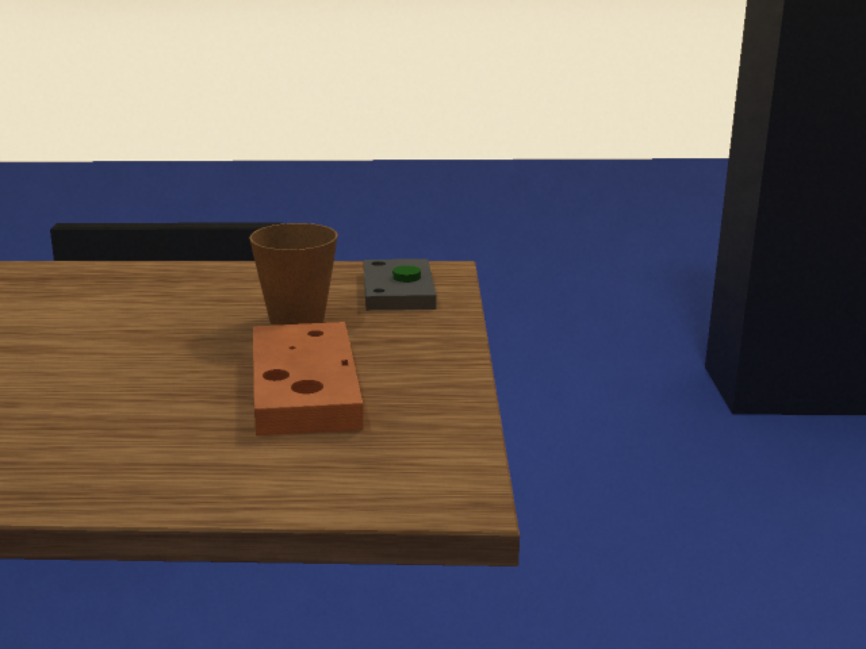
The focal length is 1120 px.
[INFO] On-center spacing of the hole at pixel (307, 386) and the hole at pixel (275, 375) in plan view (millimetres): 39
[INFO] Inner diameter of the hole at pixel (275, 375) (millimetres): 25
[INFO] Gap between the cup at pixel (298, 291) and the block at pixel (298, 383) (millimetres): 39
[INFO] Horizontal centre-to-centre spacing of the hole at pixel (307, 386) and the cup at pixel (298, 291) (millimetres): 221
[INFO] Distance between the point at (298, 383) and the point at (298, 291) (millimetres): 172
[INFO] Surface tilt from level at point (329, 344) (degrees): 0
